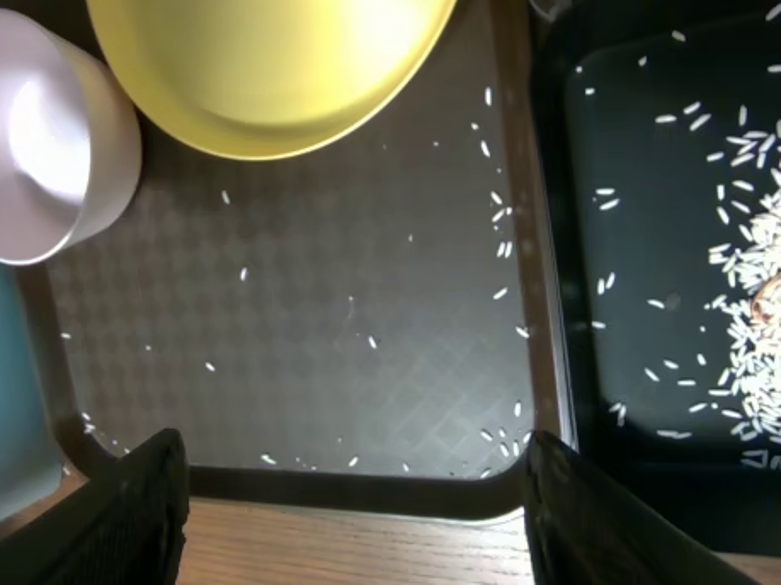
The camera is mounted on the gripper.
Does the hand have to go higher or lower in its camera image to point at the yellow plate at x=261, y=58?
up
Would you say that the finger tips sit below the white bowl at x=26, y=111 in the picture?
yep
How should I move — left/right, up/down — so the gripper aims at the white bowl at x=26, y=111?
left: 18.4 centimeters, then up: 2.8 centimeters
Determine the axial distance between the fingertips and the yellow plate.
20.0 centimeters
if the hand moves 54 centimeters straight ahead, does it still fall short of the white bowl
nope
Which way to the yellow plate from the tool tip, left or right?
left
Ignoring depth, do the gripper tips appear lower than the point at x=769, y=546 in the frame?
nope
